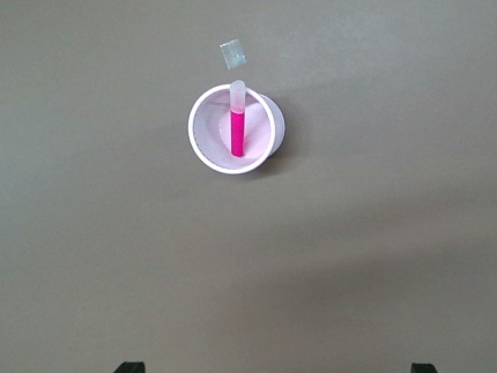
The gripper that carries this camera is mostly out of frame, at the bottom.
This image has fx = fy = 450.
For the fingertips to be even with the pink marker, the arm must advance 291 millimetres.
Lining the jaws up with the pink marker requires a translation of 60 millimetres left and 150 millimetres up.
